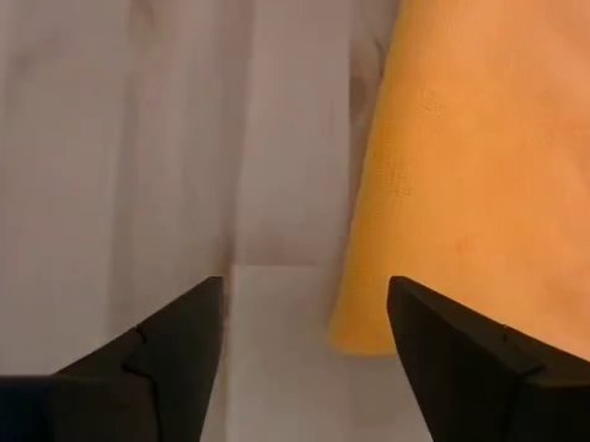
> i need the depth for the point at (239, 221)
Roughly is fine.
15 cm
> What's the distance between the point at (239, 221) and the point at (407, 255)? Roughly is fine.
7 cm
> Guess how far the point at (382, 244) is from the lens. Roughly is fine.
15 cm
> Give the depth of the point at (103, 167) relative to the camera. Roughly is fine.
15 cm
> Depth of the point at (526, 247) from the viewer? Roughly is fine.
16 cm
> Please give distance of the point at (526, 247) from the point at (10, 287). Roughly is fine.
20 cm
